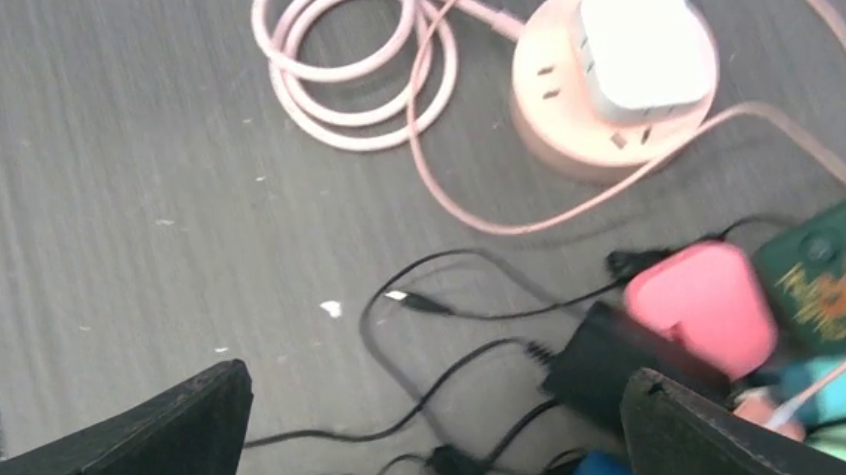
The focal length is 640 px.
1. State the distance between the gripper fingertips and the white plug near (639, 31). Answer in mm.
Estimated at 224 mm.
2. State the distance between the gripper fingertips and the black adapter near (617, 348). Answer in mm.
Estimated at 149 mm.
